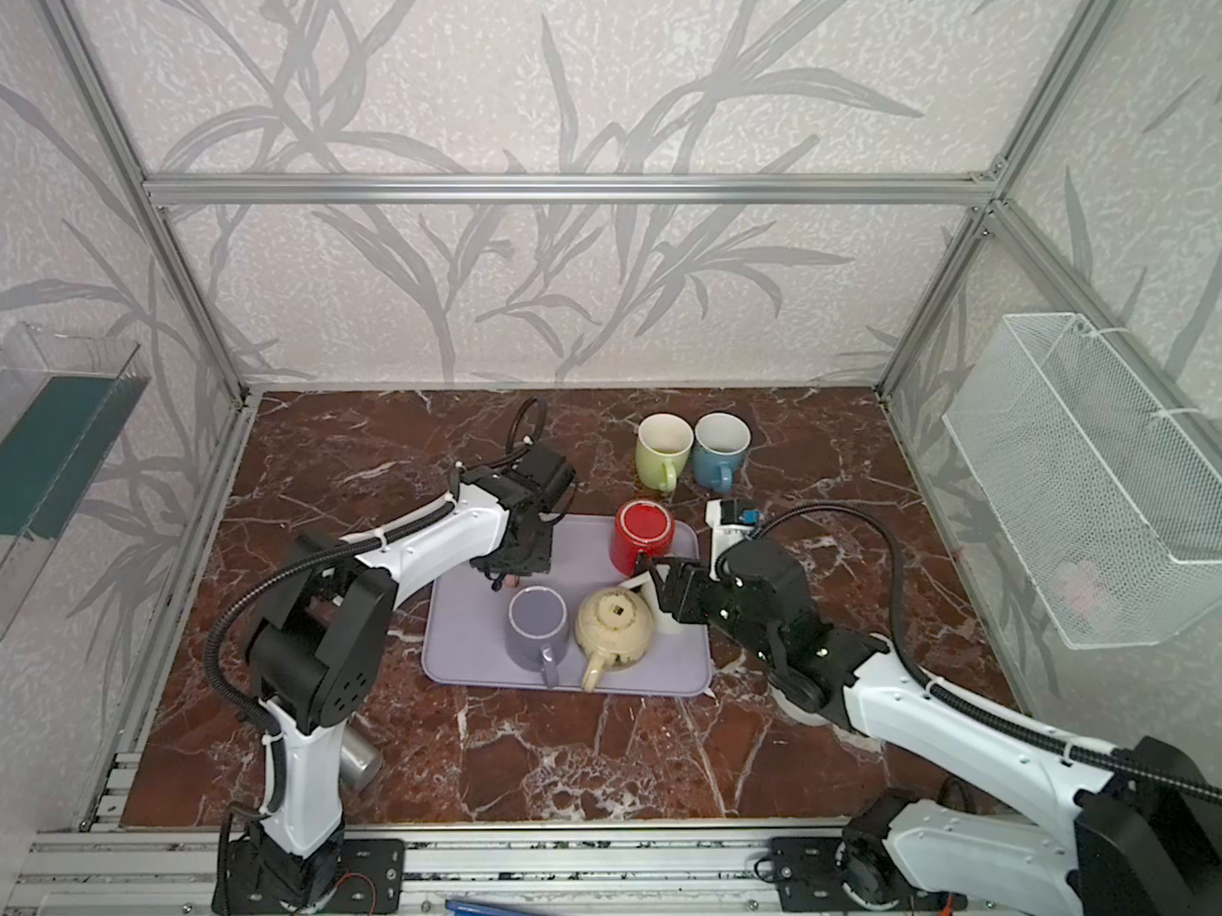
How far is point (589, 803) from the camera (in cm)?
80.7
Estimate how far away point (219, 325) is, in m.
1.16
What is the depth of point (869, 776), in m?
0.82
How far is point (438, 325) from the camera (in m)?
1.18
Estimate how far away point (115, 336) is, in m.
0.95
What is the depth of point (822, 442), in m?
1.17
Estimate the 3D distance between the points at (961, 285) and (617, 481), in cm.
62.0
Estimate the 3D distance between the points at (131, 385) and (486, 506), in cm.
43.2
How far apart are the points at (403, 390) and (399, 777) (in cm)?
65.6
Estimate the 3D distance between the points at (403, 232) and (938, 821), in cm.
97.2
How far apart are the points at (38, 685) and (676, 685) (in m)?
0.77
